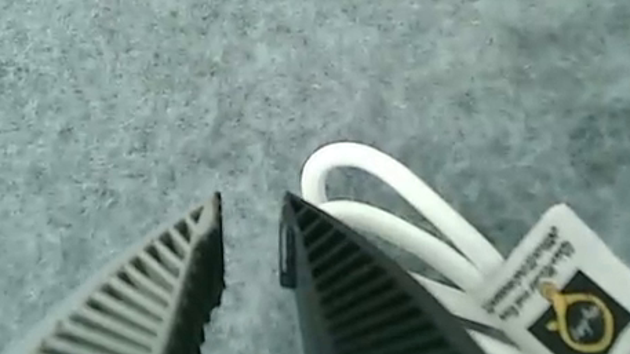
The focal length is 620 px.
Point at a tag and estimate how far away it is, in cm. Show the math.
Pixel: (575, 309)
Opposite edges: (526, 352), (617, 258)
Size in pixels = √((617 - 526)² + (352 - 258)²) = 131 px
Actual size ≈ 2.8 cm
Depth = focal length · actual size / size in pixels = 620 · 2.8 / 131 = 13.3 cm
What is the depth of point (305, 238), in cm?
10.9
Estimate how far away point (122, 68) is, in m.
0.196
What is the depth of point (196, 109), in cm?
18.7
